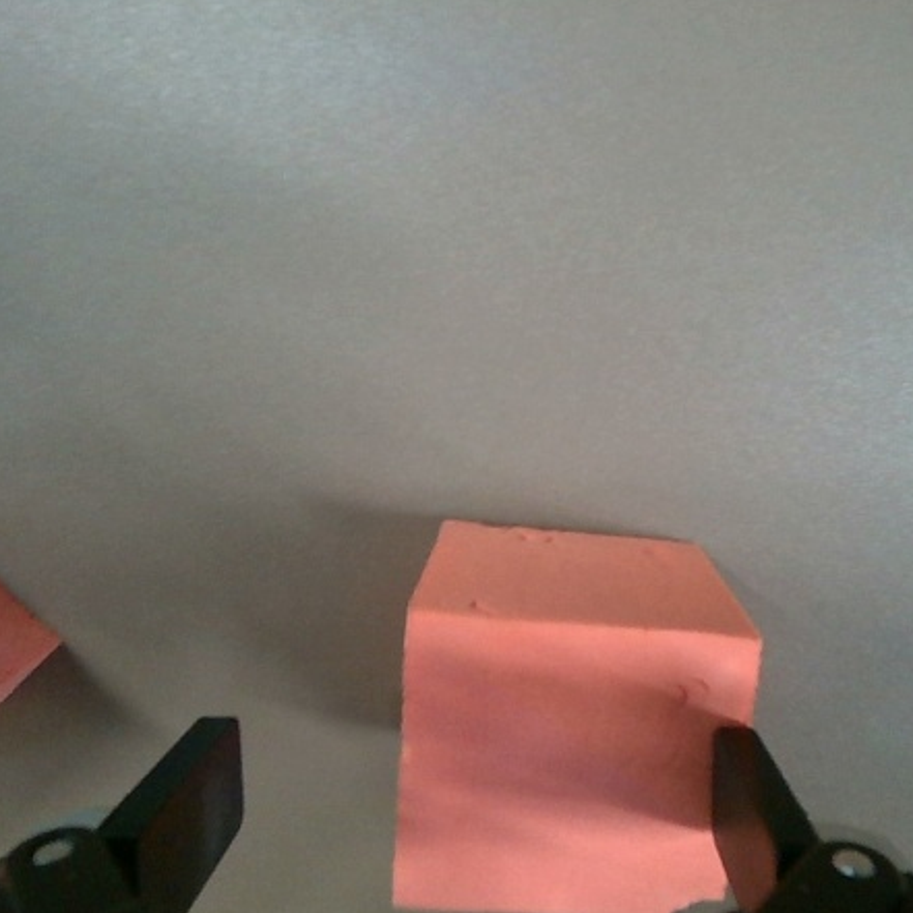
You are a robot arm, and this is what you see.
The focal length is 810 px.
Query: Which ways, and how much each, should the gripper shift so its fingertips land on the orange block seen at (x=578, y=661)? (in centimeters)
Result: right by 1.9cm, up by 2.9cm, back by 2.1cm
